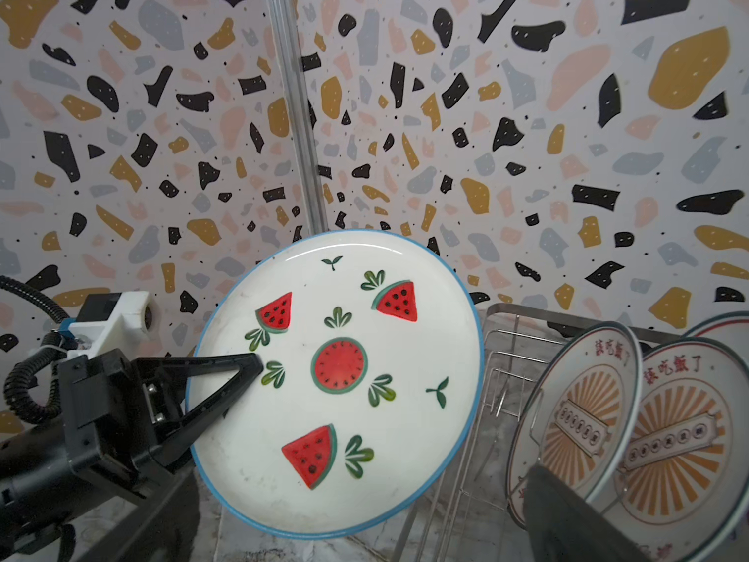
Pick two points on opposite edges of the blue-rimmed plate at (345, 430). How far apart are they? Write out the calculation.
Actual size ≈ 20.4 cm
Edges: (334, 536), (342, 231)
Size in the image = sqrt((342 - 334)^2 + (536 - 231)^2) = 305 px
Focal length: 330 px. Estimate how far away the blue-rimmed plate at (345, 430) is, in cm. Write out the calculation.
Distance = focal length * actual size / size in the image = 330 * 20.4 / 305 = 22.1 cm
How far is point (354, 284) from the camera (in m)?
0.266
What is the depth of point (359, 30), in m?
0.541
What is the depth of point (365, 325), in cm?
24.5
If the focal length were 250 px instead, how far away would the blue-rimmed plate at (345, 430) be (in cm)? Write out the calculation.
Distance = focal length * actual size / size in the image = 250 * 20.4 / 305 = 16.7 cm
